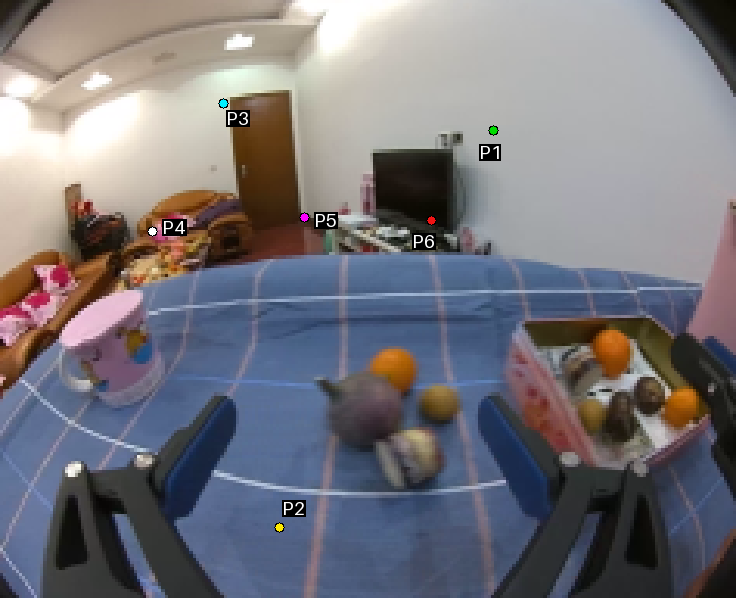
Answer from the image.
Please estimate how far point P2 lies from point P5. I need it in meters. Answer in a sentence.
Between point P2 and point P5, the distance is 4.60 meters.
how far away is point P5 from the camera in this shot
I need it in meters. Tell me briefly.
Point P5 appears at a camera distance of 4.39 meters.
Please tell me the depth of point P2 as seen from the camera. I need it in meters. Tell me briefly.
Point P2 sits 0.12 meters from the camera.
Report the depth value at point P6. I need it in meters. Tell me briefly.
Point P6 is at a depth of 1.63 meters.
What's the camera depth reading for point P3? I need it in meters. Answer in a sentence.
In camera coordinates, point P3 has a depth of 3.07 meters.
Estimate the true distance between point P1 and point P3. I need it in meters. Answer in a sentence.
The estimated distance from point P3 to point P1 is 3.76 meters.
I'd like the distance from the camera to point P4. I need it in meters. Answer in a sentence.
From the look of it, point P4 is 2.60 meters from the camera.
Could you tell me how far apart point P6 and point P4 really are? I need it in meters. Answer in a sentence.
Measured point to point, point P6 and point P4 are 2.99 meters apart.
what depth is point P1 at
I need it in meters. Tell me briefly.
Point P1 appears at a camera distance of 1.19 meters.
